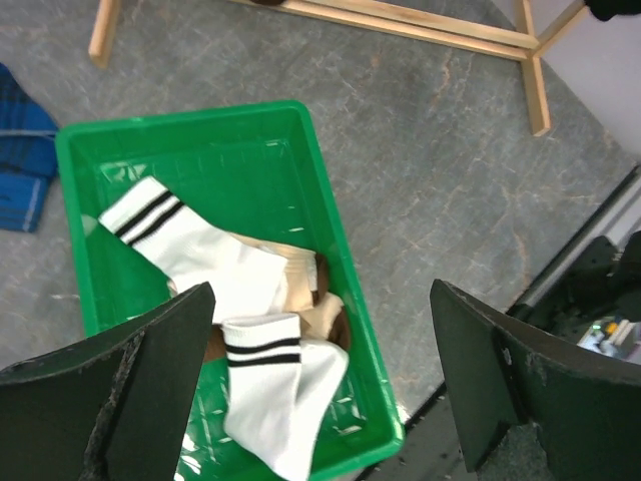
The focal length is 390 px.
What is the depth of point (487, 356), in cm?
9.7
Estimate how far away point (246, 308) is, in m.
0.376
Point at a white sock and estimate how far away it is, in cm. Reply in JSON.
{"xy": [192, 251], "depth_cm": 38.9}
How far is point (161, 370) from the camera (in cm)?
10.2
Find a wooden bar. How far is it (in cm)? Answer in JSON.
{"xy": [442, 22], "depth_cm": 54.9}
